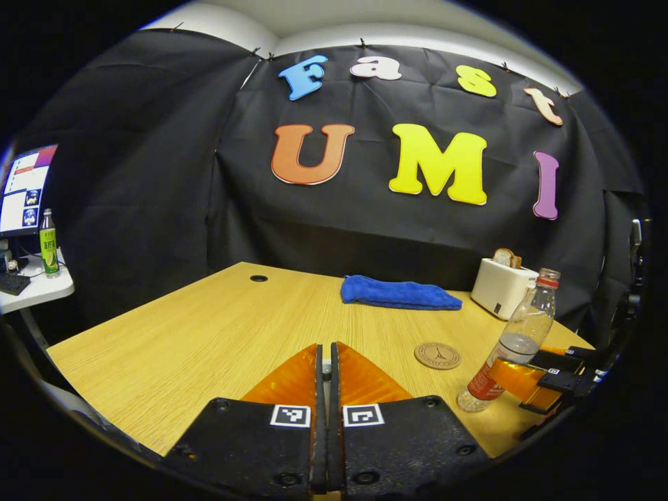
Depth comparison between the spot at pixel (217, 379) and the blue folded cloth at (396, 292): which is farther?
Answer:
blue folded cloth at (396, 292)
I want to know how far the round brown coaster at (437, 355) is from the camera. In meters, please. Leave out the unit.
Answer:
0.312
Q: distance between the round brown coaster at (437, 355) and the blue folded cloth at (396, 292) (meters)? Leave out the unit.
Answer:
0.264
Compared with the spot at pixel (432, 212), is the spot at pixel (239, 257) farther from the camera? True or false?
Answer:
true
Looking at this photo, what's the depth of the white toaster at (501, 285) (meters)? Leave out the unit.
Answer:
0.461
Give the depth of the spot at pixel (155, 286) relative to the camera. In meters, please. Leave out the unit.
Answer:
0.618
